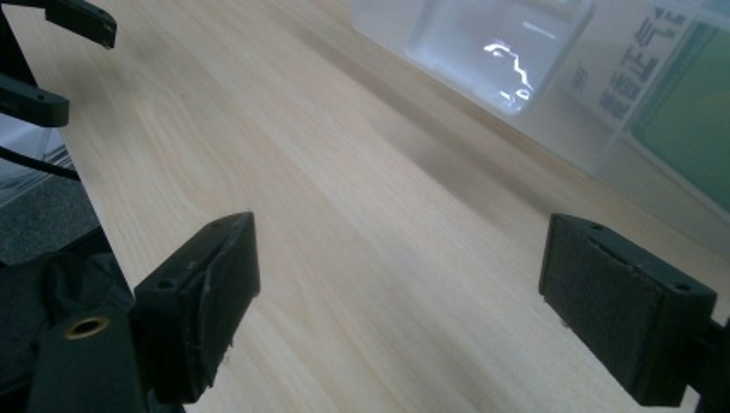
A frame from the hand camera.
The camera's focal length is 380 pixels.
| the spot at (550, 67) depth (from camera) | 0.140 m |
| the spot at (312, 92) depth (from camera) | 0.252 m |
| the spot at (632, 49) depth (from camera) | 0.170 m |
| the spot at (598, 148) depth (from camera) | 0.200 m |
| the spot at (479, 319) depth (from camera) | 0.164 m |
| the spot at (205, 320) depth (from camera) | 0.068 m |
